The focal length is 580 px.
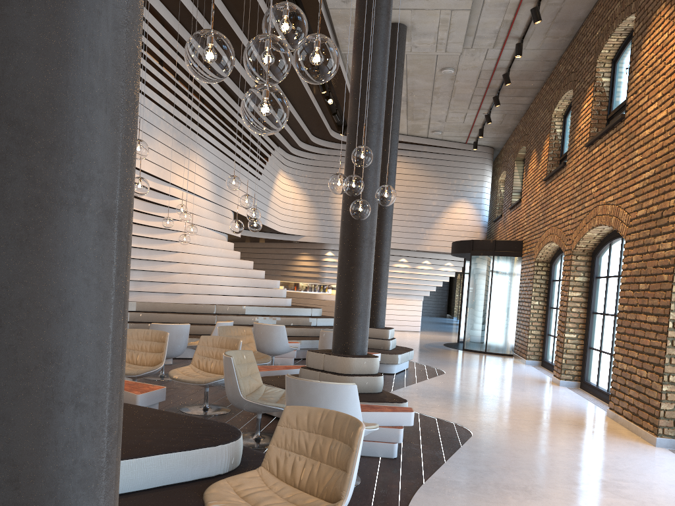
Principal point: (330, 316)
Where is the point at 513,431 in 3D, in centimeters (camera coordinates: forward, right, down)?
(614, 193, 122)

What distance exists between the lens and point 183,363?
9324 mm

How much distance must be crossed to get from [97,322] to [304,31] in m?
1.74

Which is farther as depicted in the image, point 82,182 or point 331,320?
point 331,320

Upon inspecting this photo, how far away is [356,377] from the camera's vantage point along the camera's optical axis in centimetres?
573

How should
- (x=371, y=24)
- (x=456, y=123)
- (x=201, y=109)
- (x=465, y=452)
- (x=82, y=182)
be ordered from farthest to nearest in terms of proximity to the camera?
1. (x=456, y=123)
2. (x=201, y=109)
3. (x=371, y=24)
4. (x=465, y=452)
5. (x=82, y=182)

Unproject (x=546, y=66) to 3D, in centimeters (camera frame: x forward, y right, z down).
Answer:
(1183, 438, -507)

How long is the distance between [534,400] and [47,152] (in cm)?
822

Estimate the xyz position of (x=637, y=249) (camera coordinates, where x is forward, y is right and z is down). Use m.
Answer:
(6.76, 3.57, -0.77)

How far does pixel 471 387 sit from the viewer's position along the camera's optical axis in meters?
8.90

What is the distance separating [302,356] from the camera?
425 inches

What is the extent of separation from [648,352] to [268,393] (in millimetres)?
4102

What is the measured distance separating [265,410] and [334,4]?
24.8 feet

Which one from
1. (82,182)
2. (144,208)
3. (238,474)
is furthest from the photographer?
(144,208)

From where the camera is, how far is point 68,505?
0.72 m

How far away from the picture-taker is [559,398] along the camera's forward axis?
8437mm

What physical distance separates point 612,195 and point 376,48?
405 centimetres

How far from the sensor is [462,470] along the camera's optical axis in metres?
4.66

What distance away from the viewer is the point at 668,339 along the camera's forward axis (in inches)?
230

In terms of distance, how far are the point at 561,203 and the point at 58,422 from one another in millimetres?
10918

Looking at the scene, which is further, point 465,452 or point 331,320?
point 331,320

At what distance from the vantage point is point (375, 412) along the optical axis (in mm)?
4906

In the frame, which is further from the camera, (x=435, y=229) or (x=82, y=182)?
(x=435, y=229)
